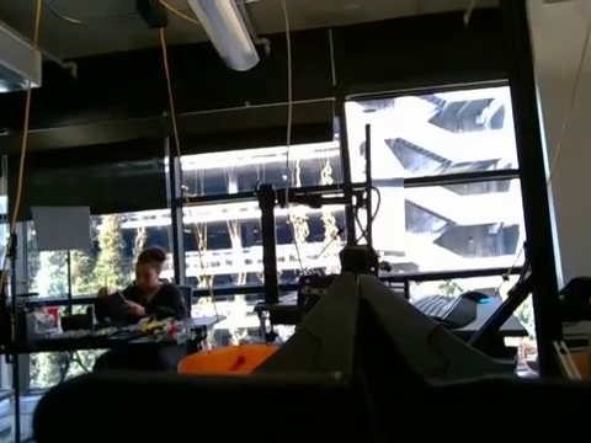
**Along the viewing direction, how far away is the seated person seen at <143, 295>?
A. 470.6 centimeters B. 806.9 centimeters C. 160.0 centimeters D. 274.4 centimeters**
D

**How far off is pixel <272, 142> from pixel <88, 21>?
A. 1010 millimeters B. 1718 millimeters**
B

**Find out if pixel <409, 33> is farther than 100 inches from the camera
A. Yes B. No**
A

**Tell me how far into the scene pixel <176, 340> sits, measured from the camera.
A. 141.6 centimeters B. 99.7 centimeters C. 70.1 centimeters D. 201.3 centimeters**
D

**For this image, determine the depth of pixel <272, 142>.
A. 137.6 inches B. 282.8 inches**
A

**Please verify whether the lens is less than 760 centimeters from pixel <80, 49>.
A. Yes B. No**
A

